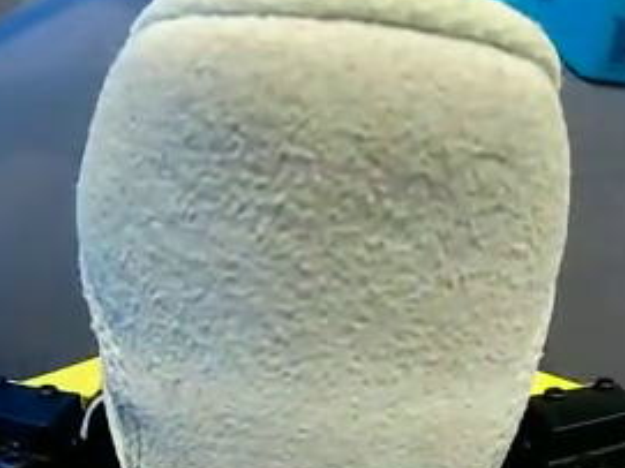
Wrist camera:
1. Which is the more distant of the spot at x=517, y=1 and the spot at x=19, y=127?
the spot at x=517, y=1
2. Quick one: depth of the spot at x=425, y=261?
approximately 2.2 inches
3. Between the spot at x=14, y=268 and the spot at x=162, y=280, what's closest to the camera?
the spot at x=162, y=280
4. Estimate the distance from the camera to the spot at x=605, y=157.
approximately 10.0 inches
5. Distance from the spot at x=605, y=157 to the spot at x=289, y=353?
approximately 10.7 inches
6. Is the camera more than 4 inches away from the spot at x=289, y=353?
no
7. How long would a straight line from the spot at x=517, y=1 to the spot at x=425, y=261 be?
approximately 20.1 inches
